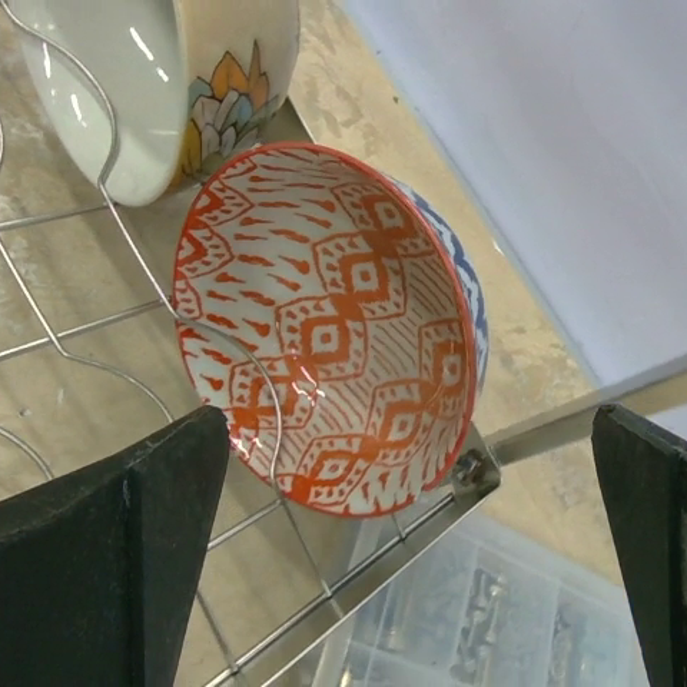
- side-to-side offset of the patterned bowl at (328,329) from fingertips
a. 0.032 metres to the left
b. 0.032 metres to the right
- a
- If the end effector travels 0.04 metres straight along where it's pointed, does it stop short of the patterned bowl at (328,329)?
a. No
b. Yes
- b
